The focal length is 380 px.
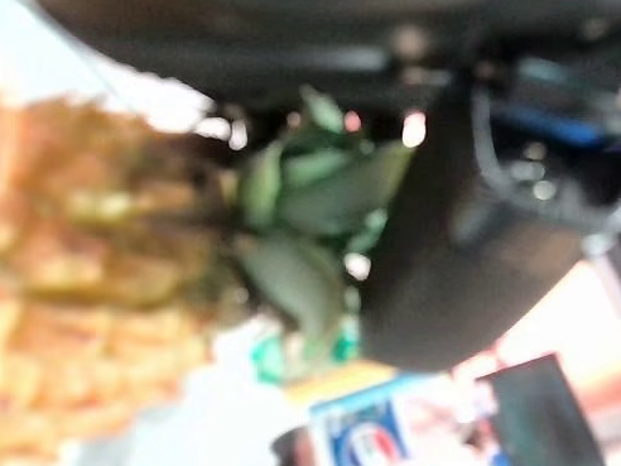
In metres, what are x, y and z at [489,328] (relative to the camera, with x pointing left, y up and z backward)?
(-0.036, -0.019, -0.073)

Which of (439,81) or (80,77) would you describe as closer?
(439,81)

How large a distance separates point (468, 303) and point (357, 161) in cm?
4.7

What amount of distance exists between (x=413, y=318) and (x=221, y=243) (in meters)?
0.055

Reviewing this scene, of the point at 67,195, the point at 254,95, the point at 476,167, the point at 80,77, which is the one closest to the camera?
the point at 476,167

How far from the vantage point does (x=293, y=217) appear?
103mm

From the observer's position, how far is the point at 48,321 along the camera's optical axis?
86 millimetres

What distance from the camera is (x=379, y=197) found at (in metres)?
0.097

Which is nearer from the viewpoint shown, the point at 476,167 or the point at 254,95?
the point at 476,167

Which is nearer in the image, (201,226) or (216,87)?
(216,87)

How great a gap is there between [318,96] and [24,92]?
0.890ft

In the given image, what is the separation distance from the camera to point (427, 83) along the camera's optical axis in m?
0.059

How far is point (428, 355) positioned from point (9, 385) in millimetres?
86

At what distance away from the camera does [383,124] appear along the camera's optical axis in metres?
0.101

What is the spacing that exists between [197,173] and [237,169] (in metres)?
0.012

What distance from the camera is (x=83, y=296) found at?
9.0cm

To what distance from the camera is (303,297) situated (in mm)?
99

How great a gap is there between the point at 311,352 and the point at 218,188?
0.051m

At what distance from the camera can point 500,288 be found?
62mm

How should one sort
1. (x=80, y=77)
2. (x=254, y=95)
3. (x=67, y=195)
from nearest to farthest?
1. (x=254, y=95)
2. (x=67, y=195)
3. (x=80, y=77)

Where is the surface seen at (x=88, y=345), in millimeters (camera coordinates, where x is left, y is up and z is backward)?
(47, -24, -88)

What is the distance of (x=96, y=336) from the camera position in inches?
3.49

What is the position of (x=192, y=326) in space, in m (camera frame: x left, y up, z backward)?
(0.028, -0.023, -0.098)
